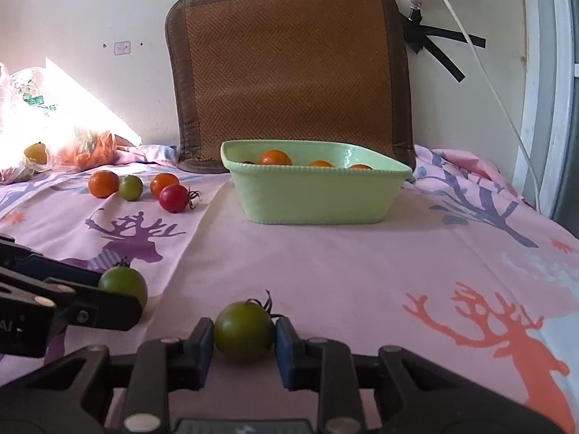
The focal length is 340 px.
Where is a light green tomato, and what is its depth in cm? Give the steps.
Position in the image: (243, 326)
Endpoints: (244, 302), (244, 361)
Size in pixels = 361 - 302 = 59 px
Physical size ~ 2.5 cm
Depth = focal length * physical size / size in pixels = 340 * 2.5 / 59 = 14.4 cm
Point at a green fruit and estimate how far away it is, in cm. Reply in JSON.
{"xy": [119, 279], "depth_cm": 16.2}
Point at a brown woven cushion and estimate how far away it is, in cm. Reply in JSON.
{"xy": [296, 57], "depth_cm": 46.3}
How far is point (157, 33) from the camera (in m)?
0.49
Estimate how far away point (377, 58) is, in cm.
43.7
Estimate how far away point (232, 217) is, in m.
0.30
